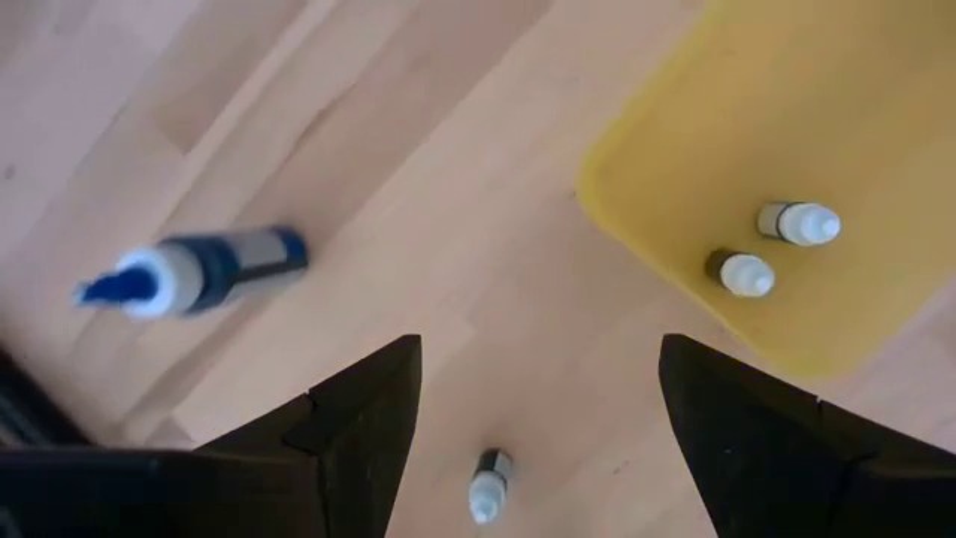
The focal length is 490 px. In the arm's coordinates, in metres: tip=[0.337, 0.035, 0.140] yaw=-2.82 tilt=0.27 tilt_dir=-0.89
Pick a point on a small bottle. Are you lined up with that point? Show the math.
Small bottle: pixel (181, 277)
Where the gripper would land: (530, 284)
Error right in the image ≈ -0.130 m
Error up in the image ≈ 0.012 m
Image right, in the arm's axes = (cos(yaw), sin(yaw)) = (cos(-2.82), sin(-2.82)) = (-0.949, -0.316)
Image up, in the arm's axes = (-sin(yaw), cos(yaw)) = (0.316, -0.949)
Move = error right × image right + error up × image up = -0.130 × (-0.949, -0.316) + 0.012 × (0.316, -0.949) = (0.127, 0.030) m
Goal = tip + move = (0.337, 0.035) + (0.127, 0.030) = (0.464, 0.065) m
Distance to move = √(0.127² + 0.030²) = 0.130 m
Lined up (within 0.02 m)? 0.130 ≥ 0.02, so no
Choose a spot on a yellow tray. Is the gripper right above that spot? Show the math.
Yellow tray: pixel (795, 109)
Where the gripper would land: (530, 284)
Error right in the image ≈ 0.122 m
Error up in the image ≈ 0.084 m
Image right, in the arm's axes = (cos(yaw), sin(yaw)) = (cos(-2.82), sin(-2.82)) = (-0.949, -0.316)
Image up, in the arm's axes = (-sin(yaw), cos(yaw)) = (0.316, -0.949)
Move = error right × image right + error up × image up = 0.122 × (-0.949, -0.316) + 0.084 × (0.316, -0.949) = (-0.089, -0.118) m
Goal = tip + move = (0.337, 0.035) + (-0.089, -0.118) = (0.248, -0.083) m
Distance to move = √((-0.089)² + (-0.118)²) = 0.148 m
Lined up (within 0.02 m)? 0.148 ≥ 0.02, so no
